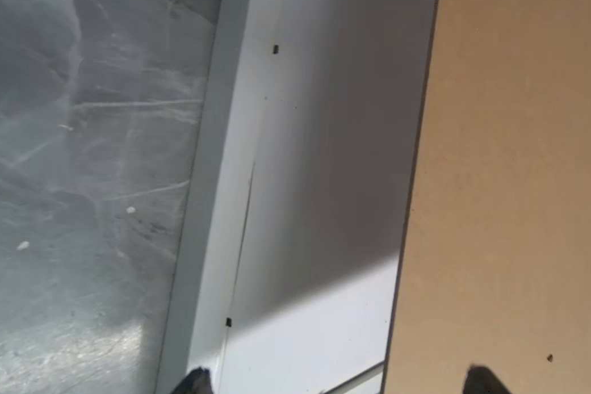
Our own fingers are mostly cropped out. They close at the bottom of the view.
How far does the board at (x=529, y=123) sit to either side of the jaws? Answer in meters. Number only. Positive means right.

0.092

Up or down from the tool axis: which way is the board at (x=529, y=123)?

up

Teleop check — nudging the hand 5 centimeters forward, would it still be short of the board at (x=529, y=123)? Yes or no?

yes

